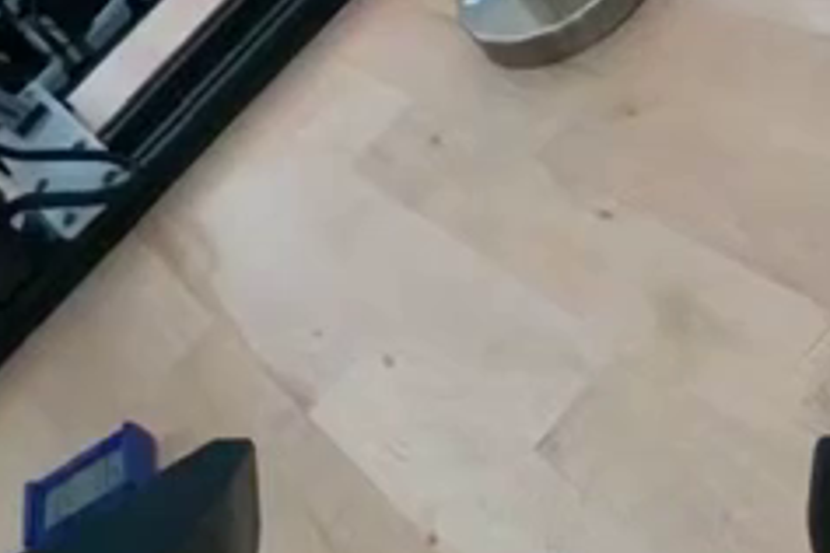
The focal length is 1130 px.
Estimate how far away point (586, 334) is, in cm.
40.7
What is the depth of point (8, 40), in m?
2.13
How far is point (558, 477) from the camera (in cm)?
37.8
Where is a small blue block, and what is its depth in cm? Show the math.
Location: (92, 470)
Edges: (25, 523), (155, 441)
Apparent size = √((155 - 25)² + (523 - 441)²) = 154 px
Physical size ≈ 6.8 cm
Depth = focal length × physical size / apparent size = 1130 × 6.8 / 154 = 49.9 cm
